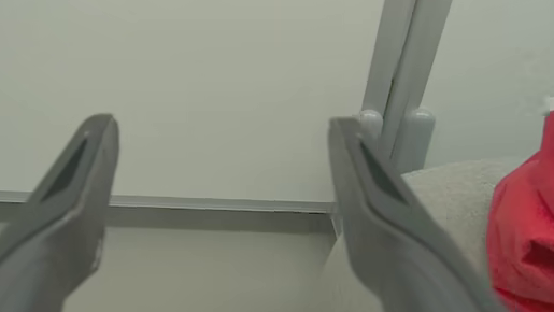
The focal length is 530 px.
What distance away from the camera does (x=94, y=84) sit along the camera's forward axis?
0.64m

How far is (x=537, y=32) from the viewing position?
671mm

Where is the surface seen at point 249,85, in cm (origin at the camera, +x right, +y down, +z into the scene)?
(-3.5, -8.9, 66.4)

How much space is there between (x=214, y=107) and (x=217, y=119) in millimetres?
20

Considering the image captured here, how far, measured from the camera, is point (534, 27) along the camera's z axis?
66.6 cm

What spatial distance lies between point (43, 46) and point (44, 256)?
59.8 centimetres

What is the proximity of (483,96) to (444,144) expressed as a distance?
83mm

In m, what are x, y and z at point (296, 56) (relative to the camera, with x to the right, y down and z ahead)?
(0.024, -0.123, 0.648)

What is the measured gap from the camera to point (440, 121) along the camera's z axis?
0.73 m

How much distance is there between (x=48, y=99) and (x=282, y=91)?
0.30 meters

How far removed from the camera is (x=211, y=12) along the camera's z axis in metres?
0.60

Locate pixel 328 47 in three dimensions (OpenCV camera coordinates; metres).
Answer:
(0.063, -0.132, 0.647)

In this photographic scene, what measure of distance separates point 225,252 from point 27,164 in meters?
0.31

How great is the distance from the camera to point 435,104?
718mm

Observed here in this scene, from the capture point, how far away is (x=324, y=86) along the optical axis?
67.7 centimetres

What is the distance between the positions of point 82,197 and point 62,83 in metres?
0.60

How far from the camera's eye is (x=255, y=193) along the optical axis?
0.77 meters

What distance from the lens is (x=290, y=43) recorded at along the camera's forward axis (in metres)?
0.64
